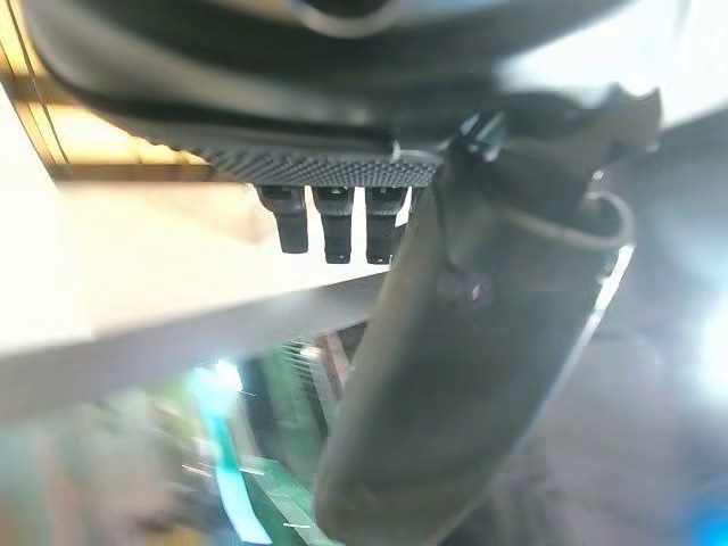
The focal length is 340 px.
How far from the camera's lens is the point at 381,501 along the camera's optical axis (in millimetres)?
80

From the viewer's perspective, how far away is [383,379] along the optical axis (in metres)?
0.067

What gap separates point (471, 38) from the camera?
1.59 inches

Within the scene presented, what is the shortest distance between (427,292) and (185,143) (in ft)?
0.157

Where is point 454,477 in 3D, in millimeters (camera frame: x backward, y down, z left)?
(-74, 41, -16)

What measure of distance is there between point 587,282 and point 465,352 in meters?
0.022

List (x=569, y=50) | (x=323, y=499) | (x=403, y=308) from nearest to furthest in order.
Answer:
(x=569, y=50) < (x=403, y=308) < (x=323, y=499)

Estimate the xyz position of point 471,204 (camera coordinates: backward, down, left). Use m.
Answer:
(-0.051, -0.013, -0.014)

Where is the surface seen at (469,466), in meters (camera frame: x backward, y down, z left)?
(-0.072, 0.037, -0.019)

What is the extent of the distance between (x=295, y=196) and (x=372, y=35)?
8.2cm

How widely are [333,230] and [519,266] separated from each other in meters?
0.116

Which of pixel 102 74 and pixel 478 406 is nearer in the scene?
pixel 102 74

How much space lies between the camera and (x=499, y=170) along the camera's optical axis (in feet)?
0.164

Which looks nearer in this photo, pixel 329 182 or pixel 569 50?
pixel 569 50

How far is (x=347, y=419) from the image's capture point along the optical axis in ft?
0.253

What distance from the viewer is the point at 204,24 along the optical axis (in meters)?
0.039

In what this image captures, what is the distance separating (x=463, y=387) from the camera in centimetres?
6.4

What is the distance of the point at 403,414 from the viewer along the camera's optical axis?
69mm

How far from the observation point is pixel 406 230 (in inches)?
2.48

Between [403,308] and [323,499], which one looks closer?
[403,308]

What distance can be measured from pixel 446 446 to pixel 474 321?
30 mm

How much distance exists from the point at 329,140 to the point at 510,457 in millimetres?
71

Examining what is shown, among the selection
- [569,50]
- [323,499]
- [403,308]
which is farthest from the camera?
[323,499]
